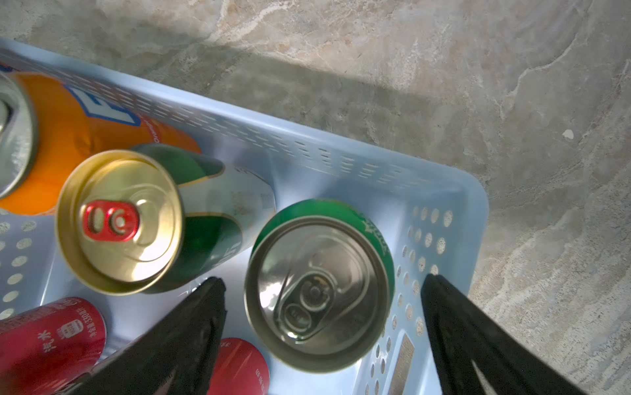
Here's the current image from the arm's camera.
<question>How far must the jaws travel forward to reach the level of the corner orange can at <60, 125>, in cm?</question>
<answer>4.0 cm ahead.</answer>
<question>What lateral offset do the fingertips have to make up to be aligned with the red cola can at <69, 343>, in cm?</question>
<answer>Something like 19.9 cm left.</answer>
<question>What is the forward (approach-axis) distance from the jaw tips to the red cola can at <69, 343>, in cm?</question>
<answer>4.4 cm in the pointing direction.</answer>
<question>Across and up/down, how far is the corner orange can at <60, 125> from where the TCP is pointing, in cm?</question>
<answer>Jog 11.9 cm left and 6.9 cm up.</answer>
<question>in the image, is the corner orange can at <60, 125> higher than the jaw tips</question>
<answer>Yes.</answer>
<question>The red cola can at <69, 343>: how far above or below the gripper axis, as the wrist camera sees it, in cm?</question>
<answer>Approximately 8.8 cm down.</answer>
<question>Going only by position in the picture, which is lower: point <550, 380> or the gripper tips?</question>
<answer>Point <550, 380> is lower in the picture.</answer>
